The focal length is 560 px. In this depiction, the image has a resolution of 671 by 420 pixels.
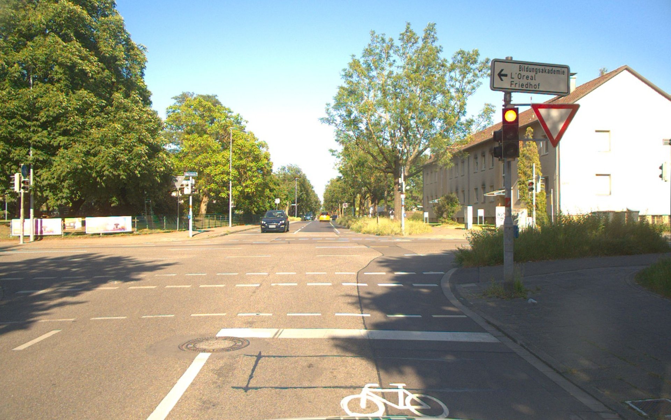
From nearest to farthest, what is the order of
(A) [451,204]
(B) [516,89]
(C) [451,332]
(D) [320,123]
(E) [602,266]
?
(C) [451,332]
(B) [516,89]
(E) [602,266]
(D) [320,123]
(A) [451,204]

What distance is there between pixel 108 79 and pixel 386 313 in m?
31.5

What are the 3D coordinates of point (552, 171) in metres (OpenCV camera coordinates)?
(14.24, -2.25, 37.99)

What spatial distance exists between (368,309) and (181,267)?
7908 mm

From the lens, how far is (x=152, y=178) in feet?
102

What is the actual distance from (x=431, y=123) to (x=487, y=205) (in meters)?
16.7

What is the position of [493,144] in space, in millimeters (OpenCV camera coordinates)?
(13147, -5104, 48592)

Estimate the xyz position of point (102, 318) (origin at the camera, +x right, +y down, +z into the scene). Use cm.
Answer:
(-342, 153, 811)

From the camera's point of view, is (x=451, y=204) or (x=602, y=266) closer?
(x=602, y=266)

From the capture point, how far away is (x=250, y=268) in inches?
564

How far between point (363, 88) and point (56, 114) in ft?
57.6

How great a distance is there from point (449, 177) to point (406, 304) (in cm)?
5395

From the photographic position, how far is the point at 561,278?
10.7 meters

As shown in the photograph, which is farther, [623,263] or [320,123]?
[320,123]

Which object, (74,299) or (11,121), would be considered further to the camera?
(11,121)

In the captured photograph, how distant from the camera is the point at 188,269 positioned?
14542 millimetres

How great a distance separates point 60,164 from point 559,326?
29356 mm

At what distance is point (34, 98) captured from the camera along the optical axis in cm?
2863

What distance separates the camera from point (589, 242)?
14292mm

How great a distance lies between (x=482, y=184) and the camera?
169 ft

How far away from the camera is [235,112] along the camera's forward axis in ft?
185

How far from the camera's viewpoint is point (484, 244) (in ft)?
47.7

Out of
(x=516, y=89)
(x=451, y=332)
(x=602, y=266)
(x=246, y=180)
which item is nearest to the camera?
(x=451, y=332)
